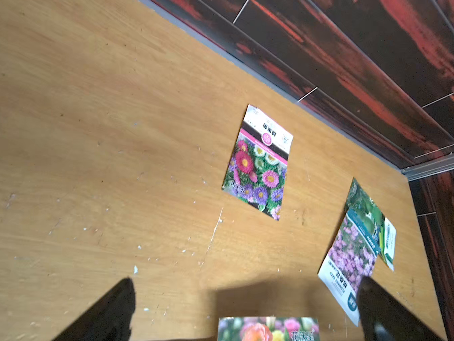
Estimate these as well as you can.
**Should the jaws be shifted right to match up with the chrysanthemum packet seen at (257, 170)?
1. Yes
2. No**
1.

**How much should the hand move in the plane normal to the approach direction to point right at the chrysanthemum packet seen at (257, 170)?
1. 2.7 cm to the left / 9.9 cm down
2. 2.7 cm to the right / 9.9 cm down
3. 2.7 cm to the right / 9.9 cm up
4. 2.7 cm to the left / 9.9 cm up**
2.

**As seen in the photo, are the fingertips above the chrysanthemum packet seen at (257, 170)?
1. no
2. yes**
1.

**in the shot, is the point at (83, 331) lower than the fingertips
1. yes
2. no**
1.

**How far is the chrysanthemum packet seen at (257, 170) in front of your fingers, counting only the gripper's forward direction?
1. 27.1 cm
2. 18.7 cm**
1.

